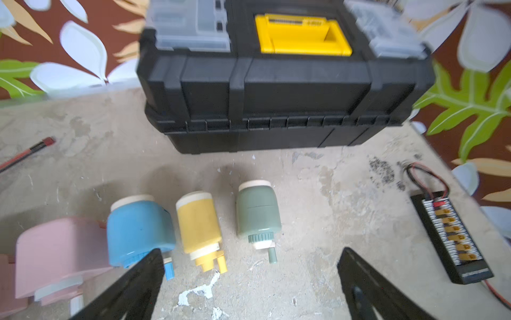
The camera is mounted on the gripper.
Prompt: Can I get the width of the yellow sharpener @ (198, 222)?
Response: I'd put it at 46 mm.

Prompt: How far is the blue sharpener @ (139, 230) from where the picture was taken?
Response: Around 202 mm.

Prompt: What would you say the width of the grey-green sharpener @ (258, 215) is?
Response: roughly 58 mm

